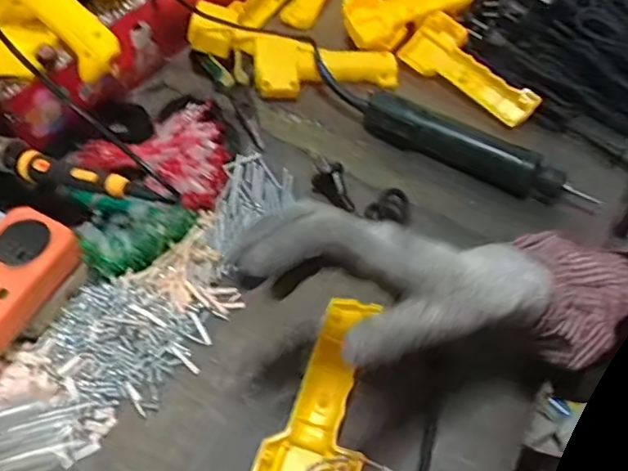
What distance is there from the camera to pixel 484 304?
328 mm

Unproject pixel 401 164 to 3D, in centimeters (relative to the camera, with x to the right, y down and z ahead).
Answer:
(9.0, -7.3, 58.8)

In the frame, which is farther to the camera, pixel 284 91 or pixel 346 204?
pixel 284 91

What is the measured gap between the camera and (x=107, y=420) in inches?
16.56

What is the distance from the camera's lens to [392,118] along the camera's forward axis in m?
0.58

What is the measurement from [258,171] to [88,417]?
269 mm

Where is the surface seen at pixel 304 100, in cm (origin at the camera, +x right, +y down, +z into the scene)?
(-1.0, -14.9, 63.0)

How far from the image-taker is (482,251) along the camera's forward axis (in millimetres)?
359

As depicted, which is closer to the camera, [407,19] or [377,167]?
[377,167]

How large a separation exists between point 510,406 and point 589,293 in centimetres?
13.1

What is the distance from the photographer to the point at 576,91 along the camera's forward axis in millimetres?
642

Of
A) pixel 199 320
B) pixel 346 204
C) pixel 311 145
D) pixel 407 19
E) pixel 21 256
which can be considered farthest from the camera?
pixel 407 19

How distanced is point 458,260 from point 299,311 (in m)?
0.18

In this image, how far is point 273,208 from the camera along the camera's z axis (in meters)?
0.54

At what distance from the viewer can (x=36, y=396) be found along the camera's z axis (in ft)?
1.38

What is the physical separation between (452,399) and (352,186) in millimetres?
218

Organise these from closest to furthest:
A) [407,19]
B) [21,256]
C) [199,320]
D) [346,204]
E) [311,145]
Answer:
[21,256] → [199,320] → [346,204] → [311,145] → [407,19]

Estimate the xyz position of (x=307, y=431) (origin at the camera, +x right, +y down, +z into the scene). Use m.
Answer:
(-0.005, 0.143, 0.417)

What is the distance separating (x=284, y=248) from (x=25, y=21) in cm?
41.3

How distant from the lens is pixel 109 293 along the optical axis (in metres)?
0.47

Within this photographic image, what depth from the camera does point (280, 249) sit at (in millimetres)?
291

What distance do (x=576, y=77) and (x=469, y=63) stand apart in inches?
4.87

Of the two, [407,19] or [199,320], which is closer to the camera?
[199,320]
